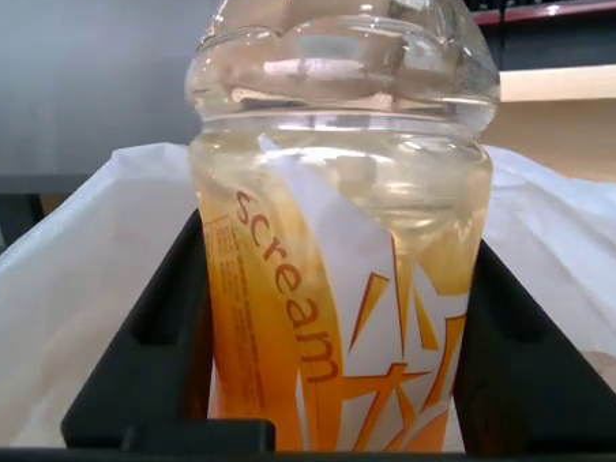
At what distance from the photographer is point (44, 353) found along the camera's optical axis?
0.10m

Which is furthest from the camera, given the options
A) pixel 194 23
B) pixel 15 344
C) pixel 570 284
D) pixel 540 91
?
pixel 194 23

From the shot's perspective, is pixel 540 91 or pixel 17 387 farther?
pixel 540 91

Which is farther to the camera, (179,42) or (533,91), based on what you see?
(179,42)

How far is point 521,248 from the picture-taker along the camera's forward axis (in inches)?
8.16

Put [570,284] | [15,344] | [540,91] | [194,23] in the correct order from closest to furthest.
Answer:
[15,344], [570,284], [540,91], [194,23]

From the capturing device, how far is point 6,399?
9.2 cm

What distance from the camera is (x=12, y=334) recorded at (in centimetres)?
9.4

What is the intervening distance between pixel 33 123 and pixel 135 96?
0.319ft

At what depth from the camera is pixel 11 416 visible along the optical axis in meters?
0.10

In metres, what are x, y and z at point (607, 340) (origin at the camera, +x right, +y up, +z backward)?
(0.135, -0.049, -0.204)

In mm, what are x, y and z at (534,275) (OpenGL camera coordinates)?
(104, -21, -207)

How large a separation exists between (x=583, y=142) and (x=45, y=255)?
1.290 ft

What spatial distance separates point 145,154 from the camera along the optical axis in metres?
0.12

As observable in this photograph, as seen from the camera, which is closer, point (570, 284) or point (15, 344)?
point (15, 344)

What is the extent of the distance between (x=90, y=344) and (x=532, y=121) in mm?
368

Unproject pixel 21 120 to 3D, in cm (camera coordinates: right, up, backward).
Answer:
(-24.7, 9.5, -36.8)

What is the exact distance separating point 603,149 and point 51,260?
400mm

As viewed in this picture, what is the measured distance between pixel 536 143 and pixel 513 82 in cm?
10.4

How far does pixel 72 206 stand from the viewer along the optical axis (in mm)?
111

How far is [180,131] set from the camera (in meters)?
0.35

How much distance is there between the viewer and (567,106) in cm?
35.6

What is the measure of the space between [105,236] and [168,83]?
27.3 cm
